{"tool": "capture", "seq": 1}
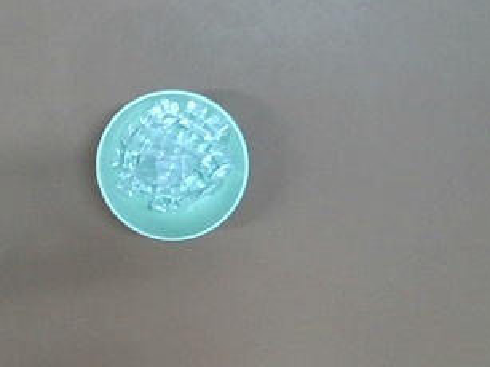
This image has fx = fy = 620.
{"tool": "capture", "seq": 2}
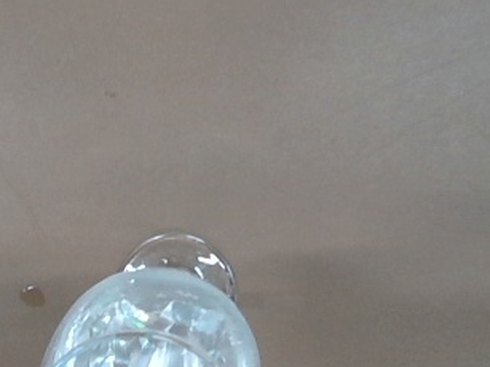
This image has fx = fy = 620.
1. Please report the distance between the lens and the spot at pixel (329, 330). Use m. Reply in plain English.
0.369 metres.
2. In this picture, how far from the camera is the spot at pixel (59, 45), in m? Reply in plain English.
The depth is 0.356 metres.
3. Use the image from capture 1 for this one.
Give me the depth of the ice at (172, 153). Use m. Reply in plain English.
It's about 0.562 metres away.
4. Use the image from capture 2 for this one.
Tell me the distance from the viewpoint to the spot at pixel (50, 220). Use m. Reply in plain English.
About 0.359 metres from the camera.
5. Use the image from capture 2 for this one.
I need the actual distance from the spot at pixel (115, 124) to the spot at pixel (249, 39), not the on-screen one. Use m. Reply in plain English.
Roughly 0.093 metres.
